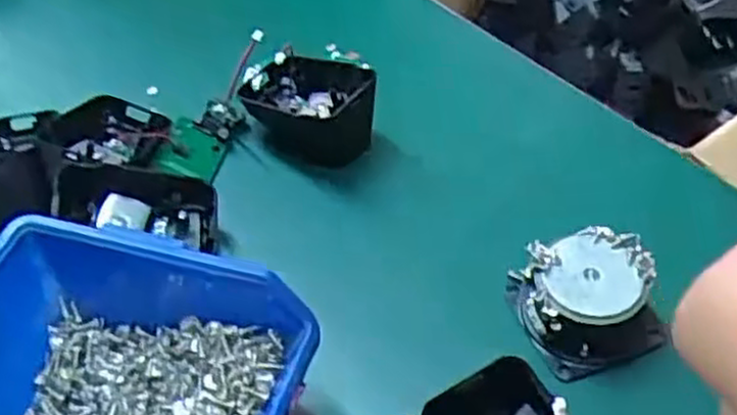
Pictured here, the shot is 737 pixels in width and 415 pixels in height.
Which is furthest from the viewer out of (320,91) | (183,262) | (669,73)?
(669,73)

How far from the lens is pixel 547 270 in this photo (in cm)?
31.4

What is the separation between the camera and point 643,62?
0.766 metres

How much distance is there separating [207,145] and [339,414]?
163 mm

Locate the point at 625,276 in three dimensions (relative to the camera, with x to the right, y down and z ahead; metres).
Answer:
(0.101, 0.027, 0.311)

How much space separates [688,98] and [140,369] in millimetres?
609

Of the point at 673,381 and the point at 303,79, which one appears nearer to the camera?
the point at 673,381

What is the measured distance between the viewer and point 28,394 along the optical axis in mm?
306

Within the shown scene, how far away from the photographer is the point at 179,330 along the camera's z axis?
304 millimetres

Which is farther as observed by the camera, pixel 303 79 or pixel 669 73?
pixel 669 73

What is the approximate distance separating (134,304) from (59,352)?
0.036 m

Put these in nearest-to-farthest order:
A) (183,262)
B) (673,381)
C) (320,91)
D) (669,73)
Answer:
(183,262), (673,381), (320,91), (669,73)

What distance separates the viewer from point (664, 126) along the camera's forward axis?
29.58 inches

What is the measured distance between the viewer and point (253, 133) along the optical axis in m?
0.421

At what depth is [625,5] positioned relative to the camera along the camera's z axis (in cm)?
80.5

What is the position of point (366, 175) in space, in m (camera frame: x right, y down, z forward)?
(-0.001, -0.016, 0.396)

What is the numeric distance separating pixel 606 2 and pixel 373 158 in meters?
0.512

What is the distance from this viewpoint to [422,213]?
0.403 meters

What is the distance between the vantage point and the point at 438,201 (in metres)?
0.406

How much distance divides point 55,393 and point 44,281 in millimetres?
44

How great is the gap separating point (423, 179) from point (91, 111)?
17.2 cm

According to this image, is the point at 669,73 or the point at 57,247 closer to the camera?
the point at 57,247

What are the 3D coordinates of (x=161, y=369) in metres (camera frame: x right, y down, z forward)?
(-0.080, 0.062, 0.304)
